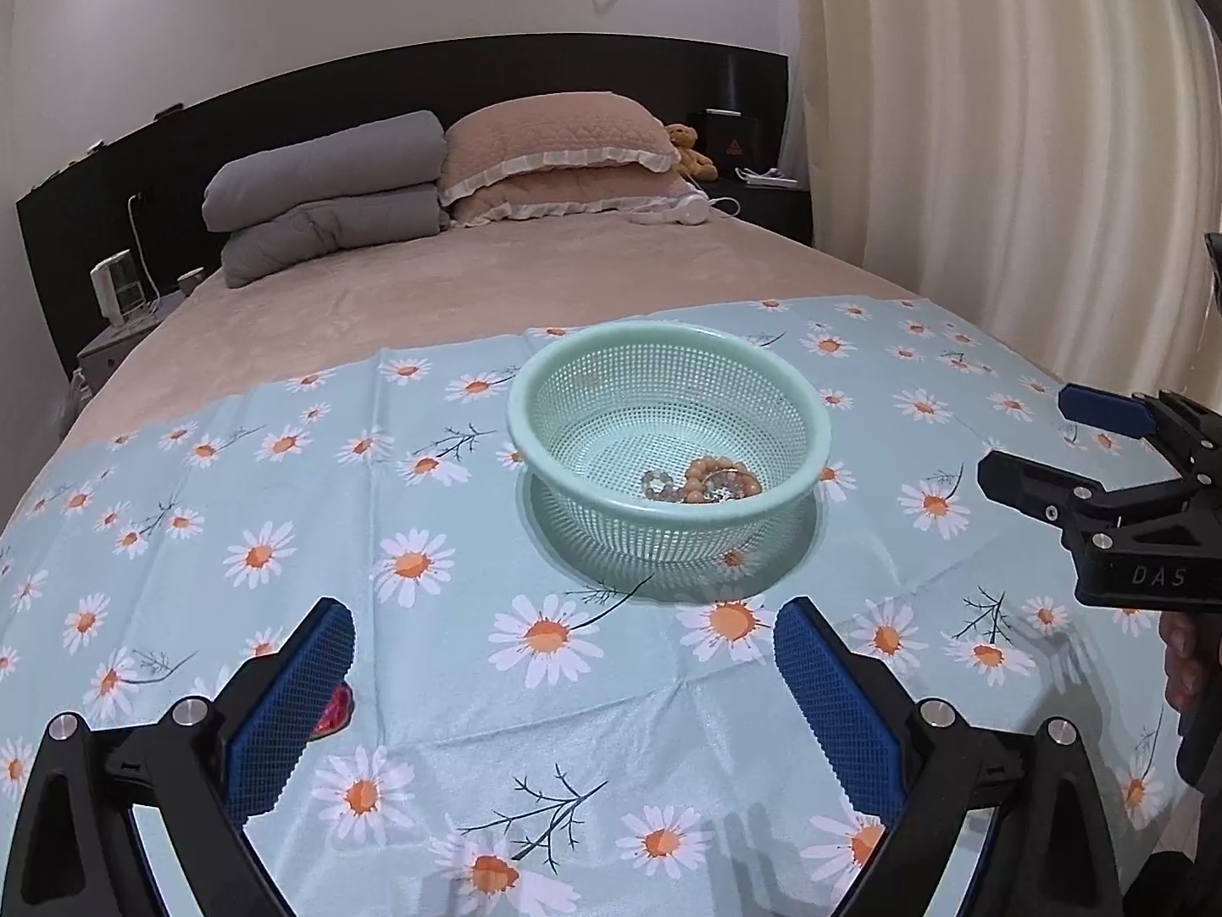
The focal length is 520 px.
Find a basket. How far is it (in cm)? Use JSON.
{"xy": [612, 403], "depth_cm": 42.5}
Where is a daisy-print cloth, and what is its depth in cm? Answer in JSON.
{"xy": [569, 781], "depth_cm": 20.9}
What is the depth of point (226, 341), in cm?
73.7
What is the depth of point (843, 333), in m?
0.57
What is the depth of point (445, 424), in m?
0.44
